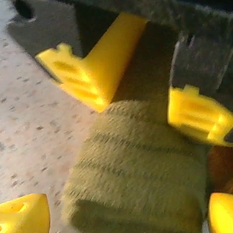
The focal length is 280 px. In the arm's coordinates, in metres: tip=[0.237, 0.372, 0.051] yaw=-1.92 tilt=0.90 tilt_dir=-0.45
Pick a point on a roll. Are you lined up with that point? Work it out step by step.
Roll: pixel (135, 173)
Where the gripper would land if lowered straight down: (129, 208)
Gap right in the image: about 0.002 m
Gap up in the image: about 0.010 m
Image right, in the arm's axes = (cos(yaw), sin(yaw)) = (cos(-1.92), sin(-1.92)) = (-0.342, -0.940)
Image up, in the arm's axes = (-sin(yaw), cos(yaw)) = (0.940, -0.342)
Move = gap right * image right + gap up * image up = 0.002 * (-0.342, -0.940) + 0.010 * (0.940, -0.342) = (0.009, -0.005) m
Target = tip + move = (0.237, 0.372) + (0.009, -0.005) = (0.246, 0.367) m
Distance to move = sqrt(0.009^2 + (-0.005)^2) = 0.010 m
Lined up (within 0.02 m)? 0.010 < 0.02, so yes
